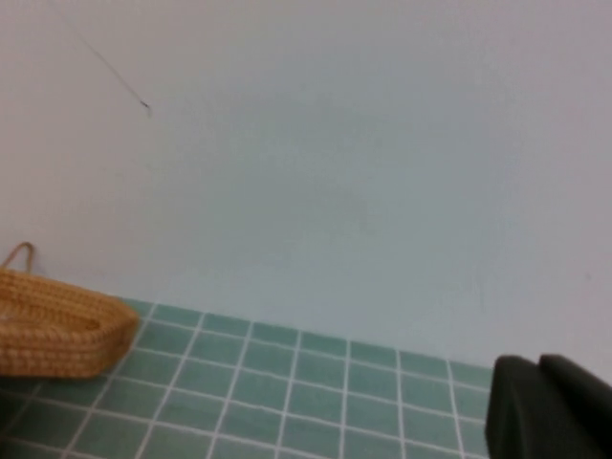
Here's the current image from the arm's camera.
Report the depth value at the spot at pixel (502, 71). Use mm.

368

The spot at pixel (443, 157) is less than 500 mm from camera, true? Reply YES or NO.

YES

the depth at the spot at pixel (372, 136)? Use mm.

403

does the spot at pixel (86, 444) sit further than 200 mm away from the lens
Reply YES or NO.

YES

How far off is the spot at pixel (443, 157) from the spot at pixel (277, 361)? Use mm.

203

Can you tell me whether the spot at pixel (599, 93) or the spot at pixel (277, 361) is closer to the camera?

spot at pixel (599, 93)

Give me the depth of the spot at pixel (546, 48). Use mm.

357

